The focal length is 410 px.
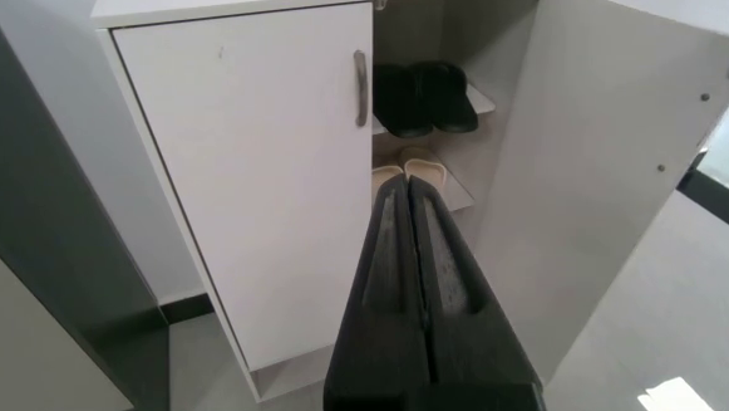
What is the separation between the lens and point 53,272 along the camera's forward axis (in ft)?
1.627

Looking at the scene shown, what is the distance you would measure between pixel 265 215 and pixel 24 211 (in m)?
0.264

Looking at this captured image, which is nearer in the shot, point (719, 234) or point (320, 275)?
point (320, 275)

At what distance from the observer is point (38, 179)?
51.2 cm

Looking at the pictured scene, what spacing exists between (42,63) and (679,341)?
1.277 metres

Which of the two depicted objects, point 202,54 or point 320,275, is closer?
point 202,54

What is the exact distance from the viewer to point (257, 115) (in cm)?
44.5

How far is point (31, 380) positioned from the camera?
56.2 cm

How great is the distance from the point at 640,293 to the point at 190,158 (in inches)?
41.12

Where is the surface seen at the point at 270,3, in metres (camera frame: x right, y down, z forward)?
(-0.087, -0.186, 0.378)

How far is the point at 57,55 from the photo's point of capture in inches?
22.34

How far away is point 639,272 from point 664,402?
325 millimetres

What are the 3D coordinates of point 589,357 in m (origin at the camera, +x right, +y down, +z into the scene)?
(0.495, 0.335, 0.887)

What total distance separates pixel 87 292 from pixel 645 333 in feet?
3.562

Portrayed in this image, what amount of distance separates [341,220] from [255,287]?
164 millimetres

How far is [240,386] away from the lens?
83.7cm

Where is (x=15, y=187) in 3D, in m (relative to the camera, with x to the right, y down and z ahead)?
(-0.388, -0.019, 0.462)

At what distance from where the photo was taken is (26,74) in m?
0.544

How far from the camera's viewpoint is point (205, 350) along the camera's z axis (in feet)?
2.907

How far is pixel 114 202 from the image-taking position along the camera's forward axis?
28.61 inches

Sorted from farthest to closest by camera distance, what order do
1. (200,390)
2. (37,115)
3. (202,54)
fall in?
(200,390) → (37,115) → (202,54)

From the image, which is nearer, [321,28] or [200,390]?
[321,28]

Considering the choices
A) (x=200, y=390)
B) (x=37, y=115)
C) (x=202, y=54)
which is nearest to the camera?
(x=202, y=54)
